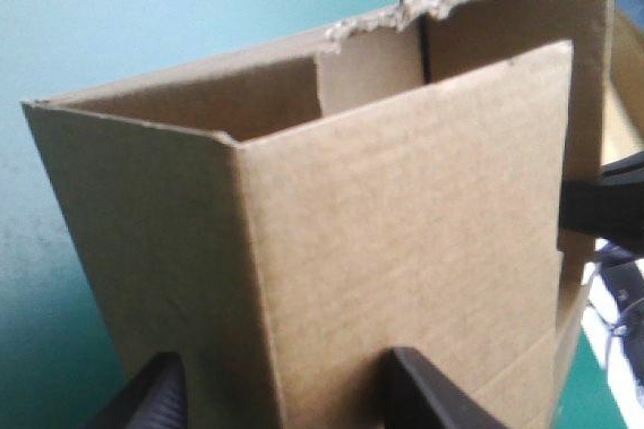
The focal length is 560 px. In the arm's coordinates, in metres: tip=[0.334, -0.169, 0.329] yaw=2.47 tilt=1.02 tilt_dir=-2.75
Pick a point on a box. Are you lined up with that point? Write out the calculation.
Box: pixel (294, 206)
Spot straight below the gripper: (289, 390)
Offset right in the picture ≈ -0.022 m
Offset up in the picture ≈ 0.022 m
Picture right, in the arm's axes = (cos(yaw), sin(yaw)) = (cos(2.47), sin(2.47)) = (-0.783, 0.622)
Picture up, in the arm's axes = (-sin(yaw), cos(yaw)) = (-0.622, -0.783)
Move = offset right · picture right + offset up · picture up = -0.022 · (-0.783, 0.622) + 0.022 · (-0.622, -0.783) = (0.004, -0.031) m
New position = tip + move = (0.334, -0.169) + (0.004, -0.031) = (0.338, -0.200) m
Distance to move = √(0.004² + (-0.031)²) = 0.031 m
Lined up (within 0.02 m)? 0.031 ≥ 0.02, so no
